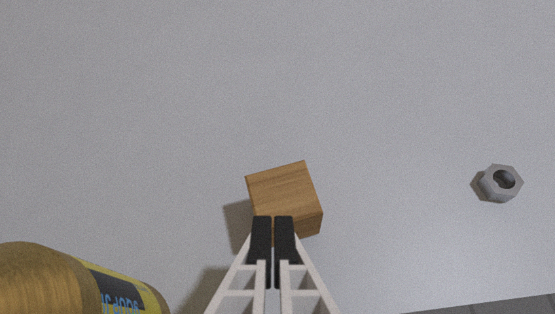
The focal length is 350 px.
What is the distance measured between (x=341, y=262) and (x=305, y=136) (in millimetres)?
84

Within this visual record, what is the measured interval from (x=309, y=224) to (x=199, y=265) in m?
0.07

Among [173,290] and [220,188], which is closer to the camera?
[173,290]

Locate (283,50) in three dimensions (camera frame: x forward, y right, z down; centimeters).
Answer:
(27.0, 0.5, -8.4)

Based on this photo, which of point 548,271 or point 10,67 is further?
point 10,67

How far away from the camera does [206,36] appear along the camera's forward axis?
0.923 ft

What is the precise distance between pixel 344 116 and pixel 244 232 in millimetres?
104

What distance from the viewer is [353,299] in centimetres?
18.4

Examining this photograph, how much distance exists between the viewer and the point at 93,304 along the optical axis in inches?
4.49

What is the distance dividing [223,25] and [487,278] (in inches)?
10.06

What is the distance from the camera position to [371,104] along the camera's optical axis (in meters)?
0.24

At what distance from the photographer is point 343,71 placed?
0.843 feet

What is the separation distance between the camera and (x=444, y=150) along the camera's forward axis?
0.730ft

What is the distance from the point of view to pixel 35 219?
0.21 meters

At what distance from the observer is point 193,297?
18.9 centimetres

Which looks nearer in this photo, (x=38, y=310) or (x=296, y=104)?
(x=38, y=310)

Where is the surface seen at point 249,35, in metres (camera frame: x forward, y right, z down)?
(0.279, -0.022, -0.098)
